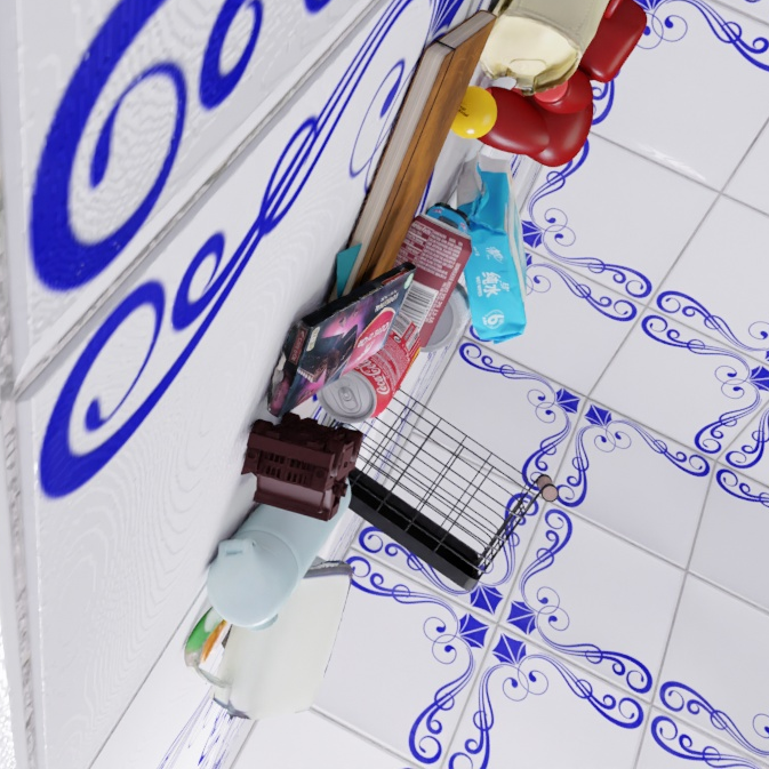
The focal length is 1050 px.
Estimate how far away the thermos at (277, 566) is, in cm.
87.2
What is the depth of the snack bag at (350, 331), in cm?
72.0
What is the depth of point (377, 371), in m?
0.833
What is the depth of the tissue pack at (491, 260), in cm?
115.8
